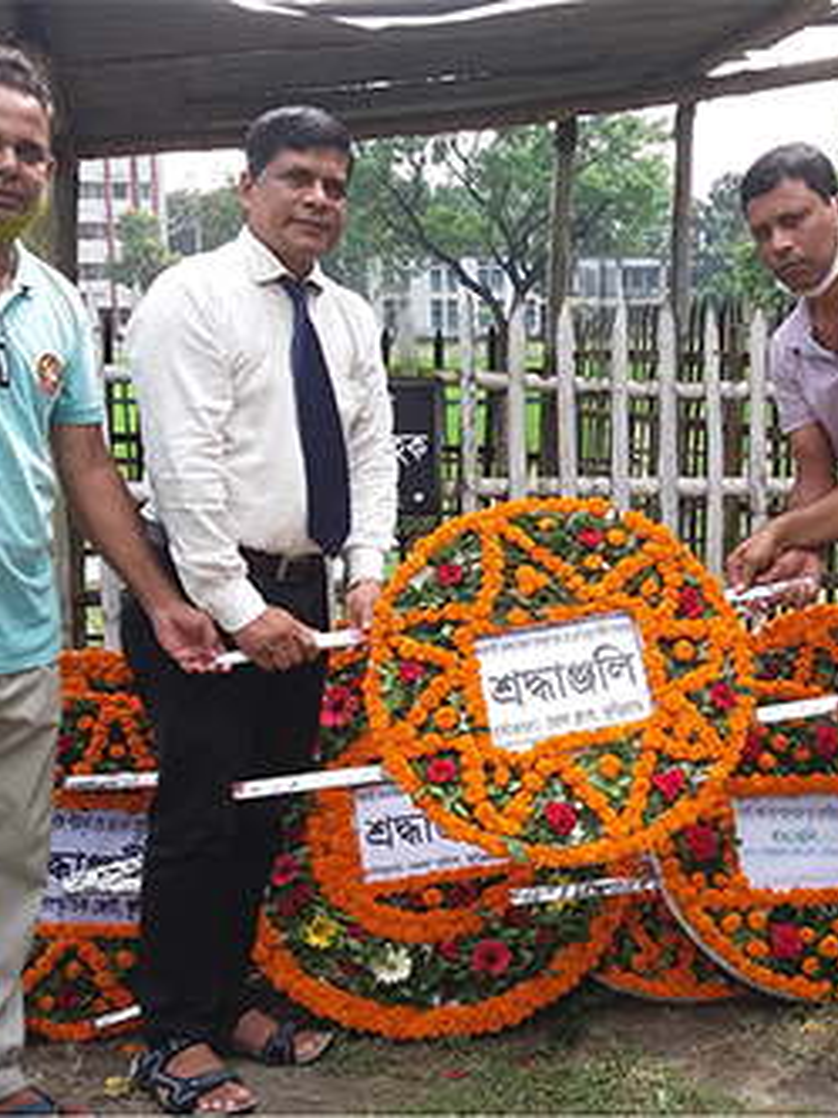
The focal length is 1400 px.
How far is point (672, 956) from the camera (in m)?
3.73
